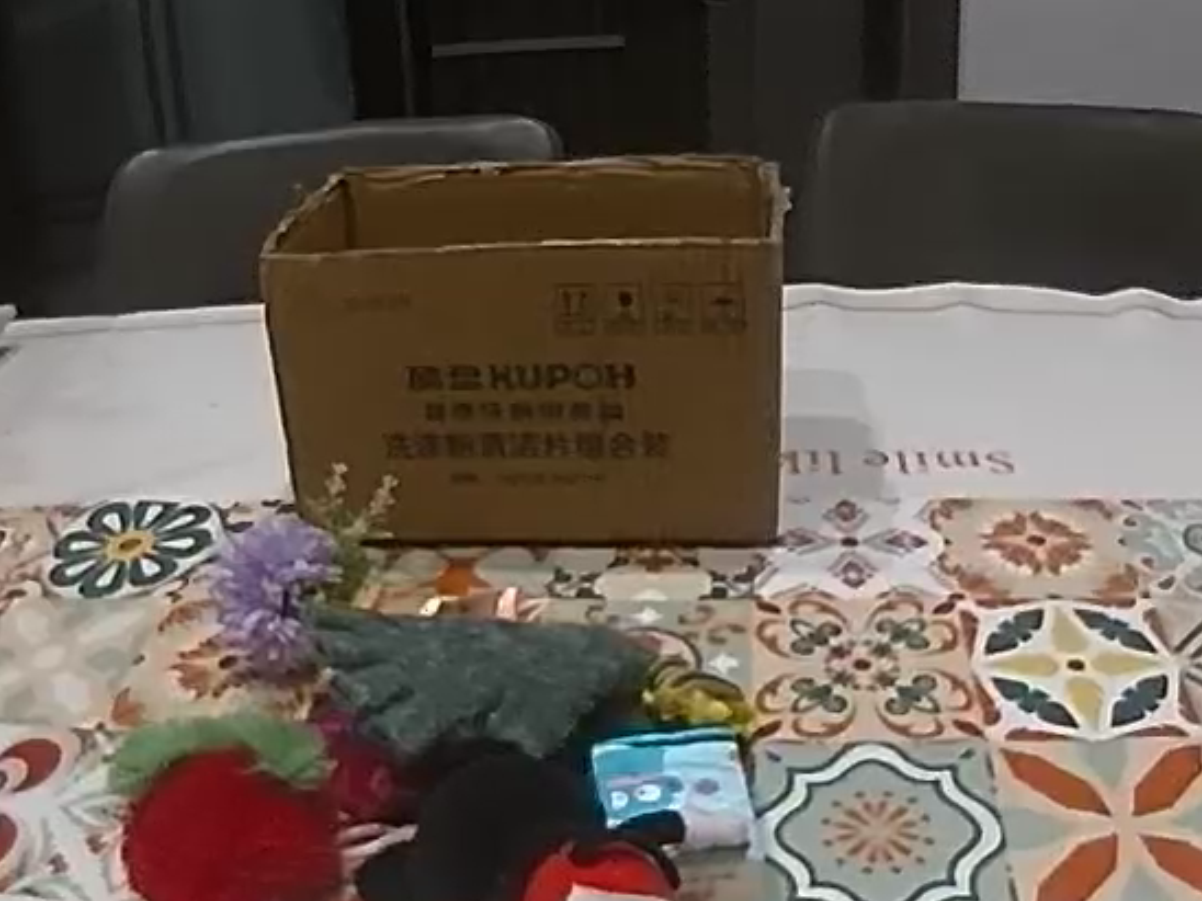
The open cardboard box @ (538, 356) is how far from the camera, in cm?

58.7 cm

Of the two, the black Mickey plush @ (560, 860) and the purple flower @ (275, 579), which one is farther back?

the purple flower

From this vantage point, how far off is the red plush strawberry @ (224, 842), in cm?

41.9 cm

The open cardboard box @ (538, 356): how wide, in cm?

23.2 cm

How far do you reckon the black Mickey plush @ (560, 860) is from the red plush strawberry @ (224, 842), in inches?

4.8 in

